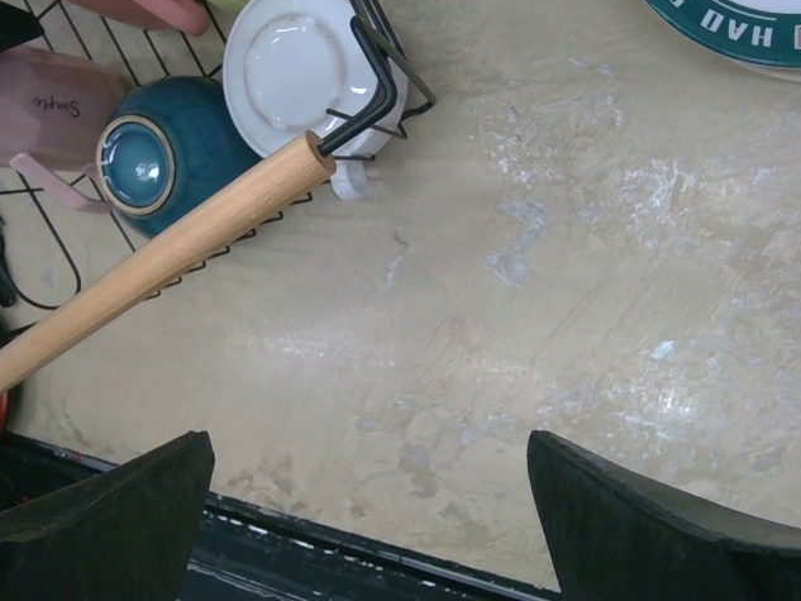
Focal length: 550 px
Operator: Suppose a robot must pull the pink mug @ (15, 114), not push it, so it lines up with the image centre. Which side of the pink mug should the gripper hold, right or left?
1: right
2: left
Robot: 1
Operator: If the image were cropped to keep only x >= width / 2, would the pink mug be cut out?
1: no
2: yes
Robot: 2
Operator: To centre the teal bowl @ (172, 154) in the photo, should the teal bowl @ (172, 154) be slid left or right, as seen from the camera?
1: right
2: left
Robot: 1
